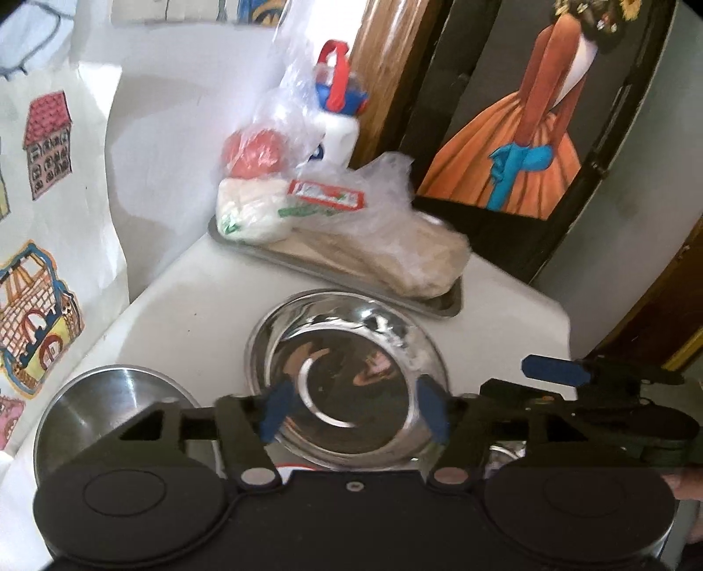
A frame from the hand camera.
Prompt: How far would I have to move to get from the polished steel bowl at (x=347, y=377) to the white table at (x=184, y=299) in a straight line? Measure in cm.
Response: 16.6 cm

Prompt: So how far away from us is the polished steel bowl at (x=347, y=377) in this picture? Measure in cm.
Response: 26.5 cm

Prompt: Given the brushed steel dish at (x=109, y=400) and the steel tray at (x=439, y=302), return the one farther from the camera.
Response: the steel tray

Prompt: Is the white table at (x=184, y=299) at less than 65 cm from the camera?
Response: yep

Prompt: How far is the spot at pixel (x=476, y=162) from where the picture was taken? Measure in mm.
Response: 739 mm

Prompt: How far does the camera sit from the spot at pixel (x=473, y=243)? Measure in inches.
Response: 38.9 in

